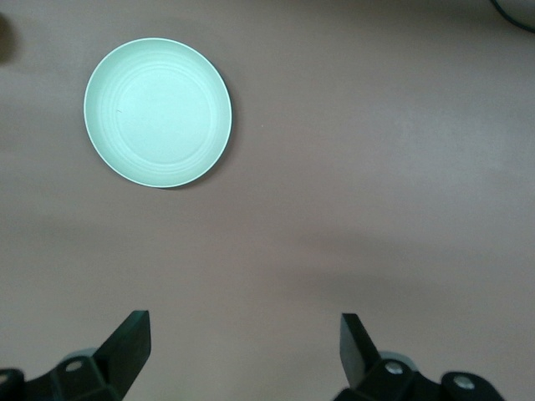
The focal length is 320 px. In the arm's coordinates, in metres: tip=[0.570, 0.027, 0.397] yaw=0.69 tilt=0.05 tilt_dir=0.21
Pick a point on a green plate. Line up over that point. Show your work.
Green plate: pixel (159, 110)
Where the gripper would land: (249, 204)
Error right in the image ≈ -0.144 m
Error up in the image ≈ 0.157 m
Image right, in the arm's axes = (cos(yaw), sin(yaw)) = (cos(0.69), sin(0.69)) = (0.771, 0.637)
Image up, in the arm's axes = (-sin(yaw), cos(yaw)) = (-0.637, 0.771)
Move = error right × image right + error up × image up = -0.144 × (0.771, 0.637) + 0.157 × (-0.637, 0.771) = (-0.211, 0.029) m
New position = tip + move = (0.570, 0.027) + (-0.211, 0.029) = (0.359, 0.056) m
Length of the move = √((-0.211)² + 0.029²) = 0.213 m
Lined up before the move (within 0.02 m)? 0.213 ≥ 0.02, so no
